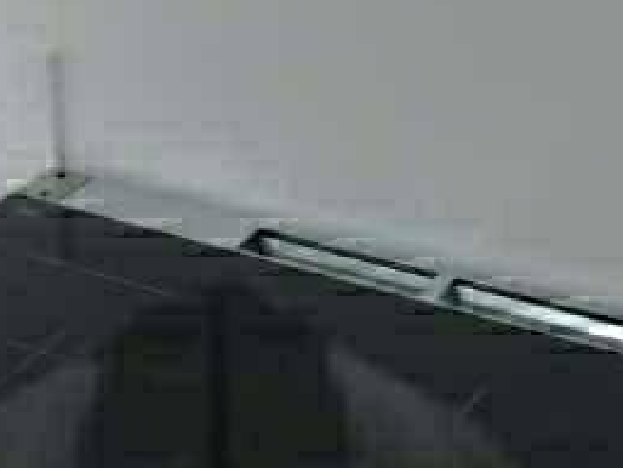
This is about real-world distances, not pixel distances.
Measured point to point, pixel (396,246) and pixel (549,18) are 18.4 cm apart.
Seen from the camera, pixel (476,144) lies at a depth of 98.7 cm.
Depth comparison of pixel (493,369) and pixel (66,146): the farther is pixel (66,146).
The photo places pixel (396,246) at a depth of 103.6 cm.
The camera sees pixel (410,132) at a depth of 100.2 cm.
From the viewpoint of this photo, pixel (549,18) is 93.7 cm away.
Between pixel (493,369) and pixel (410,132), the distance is 16.9 cm.
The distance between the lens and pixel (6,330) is 93.0 cm.
